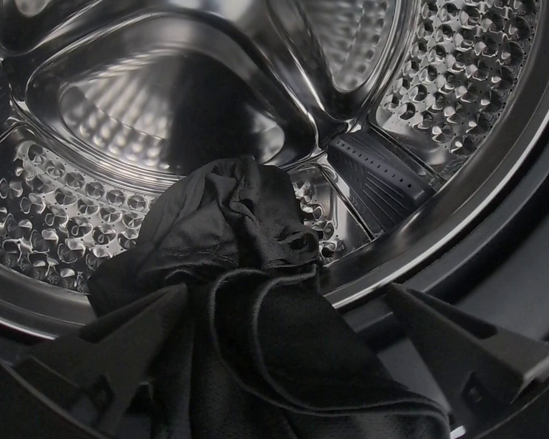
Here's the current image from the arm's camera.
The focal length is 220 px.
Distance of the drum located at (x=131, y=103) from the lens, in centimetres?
20.0 cm.
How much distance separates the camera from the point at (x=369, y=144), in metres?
0.250 m.
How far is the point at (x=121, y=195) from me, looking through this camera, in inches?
9.5 in.
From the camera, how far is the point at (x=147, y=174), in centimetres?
27.0 cm.
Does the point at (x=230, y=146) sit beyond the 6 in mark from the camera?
Yes.
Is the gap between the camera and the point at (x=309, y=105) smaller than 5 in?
No.
